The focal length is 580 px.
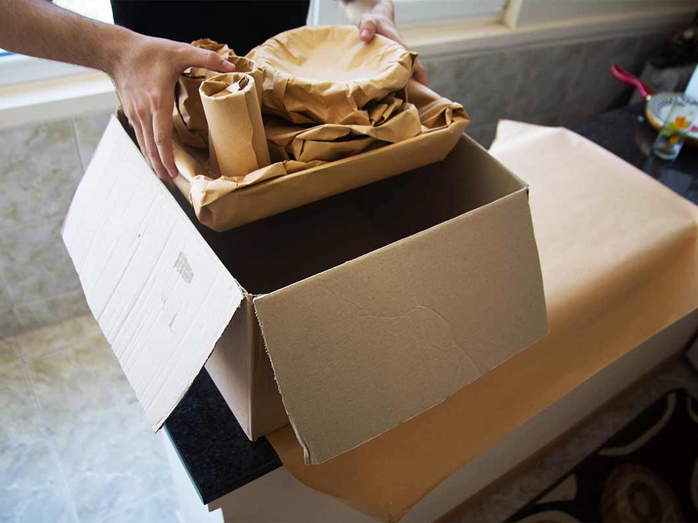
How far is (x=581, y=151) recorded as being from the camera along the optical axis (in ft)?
4.23

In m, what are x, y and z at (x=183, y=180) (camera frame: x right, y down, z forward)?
(-0.18, -0.09, 0.65)

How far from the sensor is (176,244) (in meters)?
0.59

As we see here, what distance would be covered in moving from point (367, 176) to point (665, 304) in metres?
0.72

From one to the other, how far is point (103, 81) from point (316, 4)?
1.96ft

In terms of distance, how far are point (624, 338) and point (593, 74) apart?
1492 mm

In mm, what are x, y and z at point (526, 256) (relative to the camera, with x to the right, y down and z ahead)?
(219, -6, 715)

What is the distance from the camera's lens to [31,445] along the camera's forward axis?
1474mm

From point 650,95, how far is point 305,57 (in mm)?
1168

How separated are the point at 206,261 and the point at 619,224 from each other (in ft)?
2.88

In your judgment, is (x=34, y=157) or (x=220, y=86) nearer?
(x=220, y=86)

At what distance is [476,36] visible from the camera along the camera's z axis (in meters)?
1.81

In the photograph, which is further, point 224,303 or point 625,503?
point 625,503

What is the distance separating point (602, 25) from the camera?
6.66ft

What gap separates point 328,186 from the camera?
67 centimetres

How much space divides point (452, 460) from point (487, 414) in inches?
4.0

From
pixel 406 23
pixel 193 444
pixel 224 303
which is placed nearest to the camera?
pixel 224 303

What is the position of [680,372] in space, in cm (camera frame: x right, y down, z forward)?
(103, 34, 179)

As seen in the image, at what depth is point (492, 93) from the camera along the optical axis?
201cm

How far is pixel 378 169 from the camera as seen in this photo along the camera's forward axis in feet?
2.28

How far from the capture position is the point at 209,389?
2.68 feet

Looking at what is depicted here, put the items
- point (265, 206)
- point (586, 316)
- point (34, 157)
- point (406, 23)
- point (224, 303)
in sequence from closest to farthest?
point (224, 303) → point (265, 206) → point (586, 316) → point (34, 157) → point (406, 23)

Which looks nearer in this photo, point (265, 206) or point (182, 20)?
point (265, 206)
